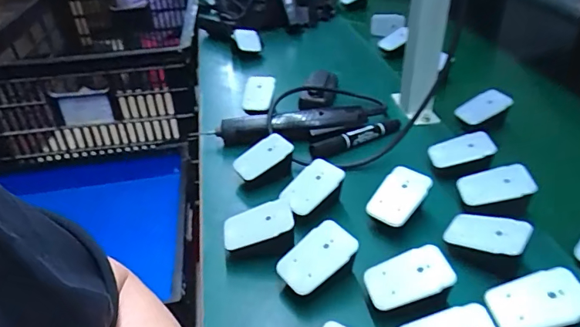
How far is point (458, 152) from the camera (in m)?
0.503
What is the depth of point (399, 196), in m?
0.440
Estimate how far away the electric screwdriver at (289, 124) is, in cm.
58.9
